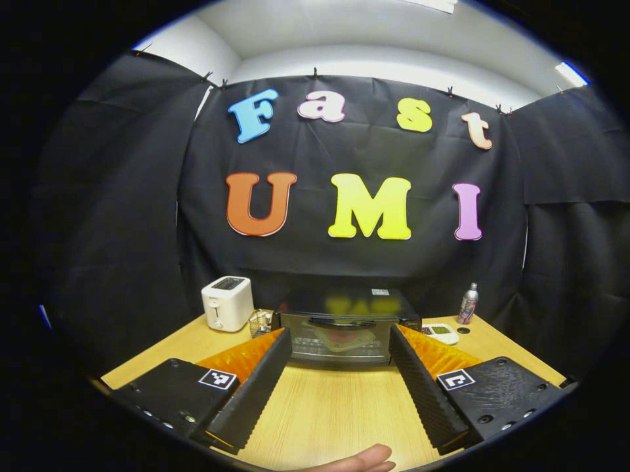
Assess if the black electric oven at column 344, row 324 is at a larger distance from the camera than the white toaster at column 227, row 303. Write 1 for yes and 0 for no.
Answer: 0
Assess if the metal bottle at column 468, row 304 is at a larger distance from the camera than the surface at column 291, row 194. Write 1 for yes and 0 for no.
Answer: 0
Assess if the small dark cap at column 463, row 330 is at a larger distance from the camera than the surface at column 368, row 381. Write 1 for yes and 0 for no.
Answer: 1
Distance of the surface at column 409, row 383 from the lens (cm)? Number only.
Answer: 8.0
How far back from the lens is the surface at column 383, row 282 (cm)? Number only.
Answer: 75.4
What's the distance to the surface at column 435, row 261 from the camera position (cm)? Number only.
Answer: 72.7
